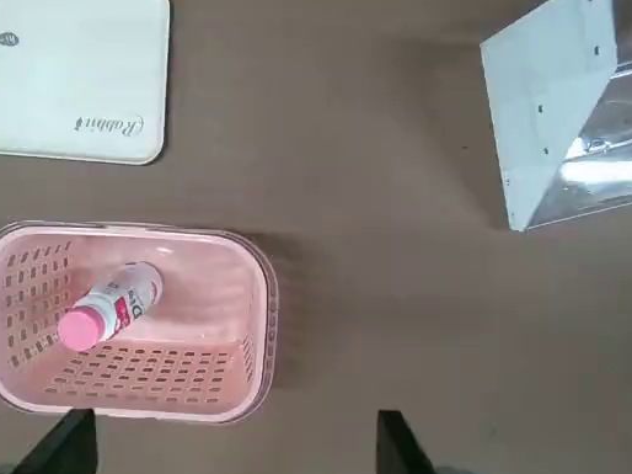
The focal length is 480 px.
> In a largest-first ranking, would it be wrong to place the pink cap at (81, 328) ahead of the pink basket at (193, 360)? Format: JSON
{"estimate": "yes"}
> Placing a thin print of this photo face up on a lightbox and looking down, which side would the pink cap at (81, 328) appear on: left or right? Format: JSON
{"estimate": "left"}
> Claim one: the pink cap at (81, 328) is longer than the pink basket at (193, 360). Claim two: the pink cap at (81, 328) is shorter than the pink basket at (193, 360). Which one can be rejected, claim one or claim two? Format: JSON
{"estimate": "claim one"}
> Where should a highlight box go to cover the pink cap at (81, 328), right or left? Format: JSON
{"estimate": "left"}
